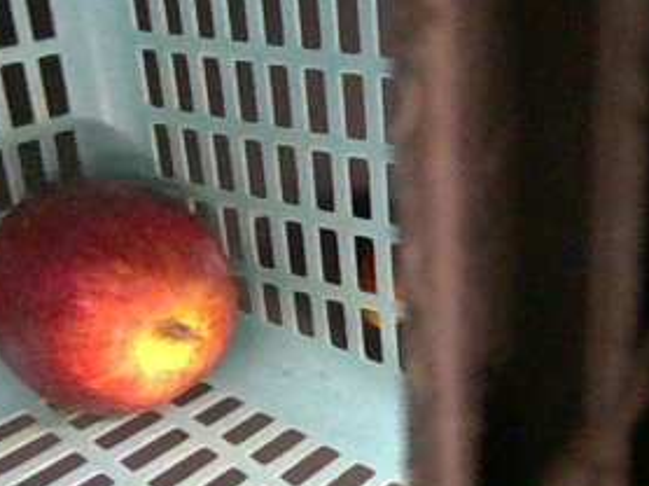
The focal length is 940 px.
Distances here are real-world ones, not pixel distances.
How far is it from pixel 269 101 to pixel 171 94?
0.044 meters

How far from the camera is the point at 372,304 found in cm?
30.5

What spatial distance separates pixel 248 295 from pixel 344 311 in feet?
0.146

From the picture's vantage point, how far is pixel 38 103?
33.1 cm

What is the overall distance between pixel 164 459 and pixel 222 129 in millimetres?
109

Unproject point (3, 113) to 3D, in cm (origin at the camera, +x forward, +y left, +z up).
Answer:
(32.3, 10.2, 4.2)

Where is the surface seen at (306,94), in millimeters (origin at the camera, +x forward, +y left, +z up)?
(293, 5, 46)

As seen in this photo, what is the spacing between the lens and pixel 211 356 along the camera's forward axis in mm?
318

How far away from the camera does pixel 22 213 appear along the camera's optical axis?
31.3cm

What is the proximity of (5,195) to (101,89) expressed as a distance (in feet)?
0.158

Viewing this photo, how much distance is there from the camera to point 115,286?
297mm

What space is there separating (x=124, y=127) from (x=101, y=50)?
28 mm

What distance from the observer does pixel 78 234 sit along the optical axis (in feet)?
0.986

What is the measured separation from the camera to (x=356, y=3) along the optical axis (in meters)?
0.269

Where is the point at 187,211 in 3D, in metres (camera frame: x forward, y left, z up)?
(0.327, 0.045, 0.011)

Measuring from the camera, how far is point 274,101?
0.991 feet

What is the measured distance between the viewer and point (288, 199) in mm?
314
